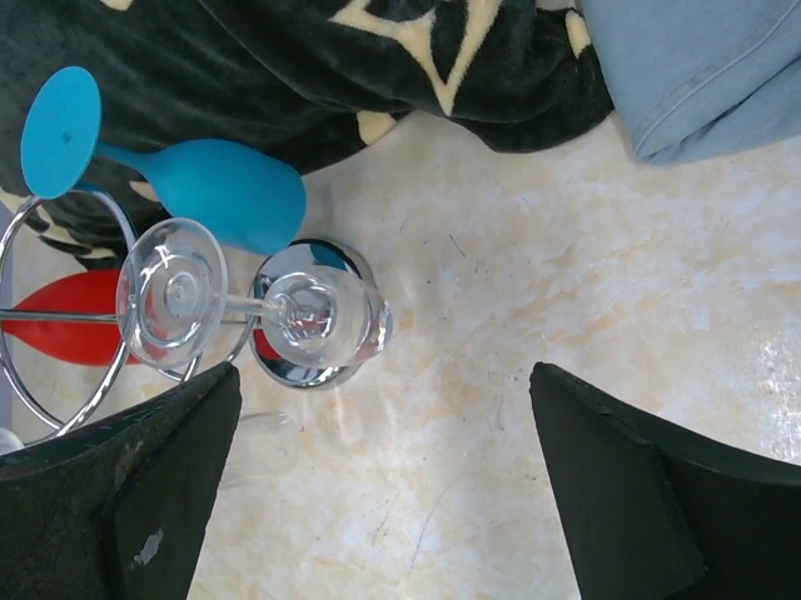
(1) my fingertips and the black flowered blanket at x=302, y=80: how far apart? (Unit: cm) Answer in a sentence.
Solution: The distance from the fingertips to the black flowered blanket at x=302, y=80 is 28.9 cm.
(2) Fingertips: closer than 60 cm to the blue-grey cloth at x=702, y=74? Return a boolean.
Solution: True
